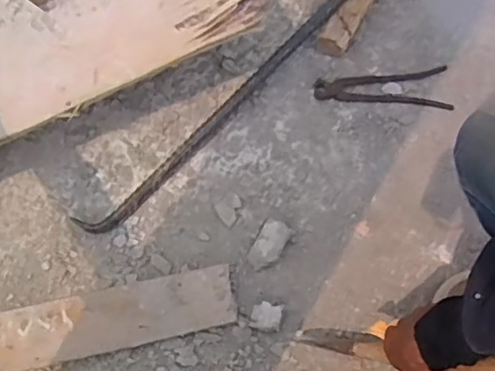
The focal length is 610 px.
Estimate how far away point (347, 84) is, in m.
0.966
